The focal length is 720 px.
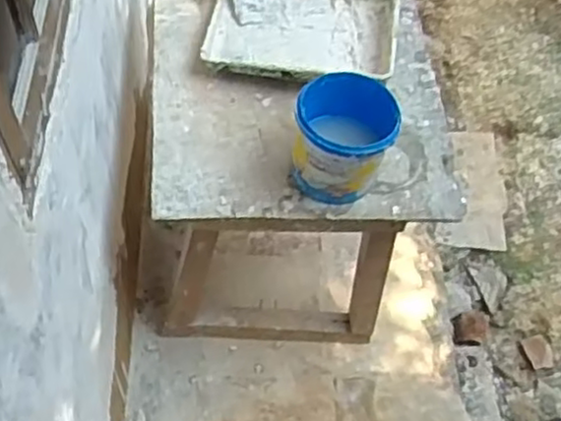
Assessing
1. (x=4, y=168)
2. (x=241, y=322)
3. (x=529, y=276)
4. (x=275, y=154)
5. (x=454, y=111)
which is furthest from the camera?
(x=454, y=111)

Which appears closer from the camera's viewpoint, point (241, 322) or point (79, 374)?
point (79, 374)

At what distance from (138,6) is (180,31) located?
1.054ft

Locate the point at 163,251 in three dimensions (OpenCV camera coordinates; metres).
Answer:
(-0.283, 0.099, 1.736)

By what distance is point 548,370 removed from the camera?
1.829 meters

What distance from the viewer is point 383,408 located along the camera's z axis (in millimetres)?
1587

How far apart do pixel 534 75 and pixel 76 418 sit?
191.6cm

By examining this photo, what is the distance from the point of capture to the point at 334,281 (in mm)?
1766

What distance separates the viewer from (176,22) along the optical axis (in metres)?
1.460

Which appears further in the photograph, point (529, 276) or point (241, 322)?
point (529, 276)

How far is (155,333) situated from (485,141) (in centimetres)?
121.0

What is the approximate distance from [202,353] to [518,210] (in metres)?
1.033

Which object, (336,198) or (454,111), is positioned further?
(454,111)

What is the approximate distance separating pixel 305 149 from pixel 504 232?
1068mm

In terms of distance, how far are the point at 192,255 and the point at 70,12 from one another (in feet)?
1.687

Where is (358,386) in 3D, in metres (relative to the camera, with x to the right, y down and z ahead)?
(0.174, 0.392, 1.613)

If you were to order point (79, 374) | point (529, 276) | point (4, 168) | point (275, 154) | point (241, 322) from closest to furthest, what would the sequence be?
1. point (4, 168)
2. point (79, 374)
3. point (275, 154)
4. point (241, 322)
5. point (529, 276)

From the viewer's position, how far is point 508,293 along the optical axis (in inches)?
76.60

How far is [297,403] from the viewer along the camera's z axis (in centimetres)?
157.8

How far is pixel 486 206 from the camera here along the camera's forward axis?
82.99 inches

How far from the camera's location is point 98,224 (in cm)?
125.9

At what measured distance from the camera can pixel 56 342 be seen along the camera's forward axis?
0.994 metres

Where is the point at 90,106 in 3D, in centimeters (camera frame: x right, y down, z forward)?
(-32.0, -17.5, 120.1)
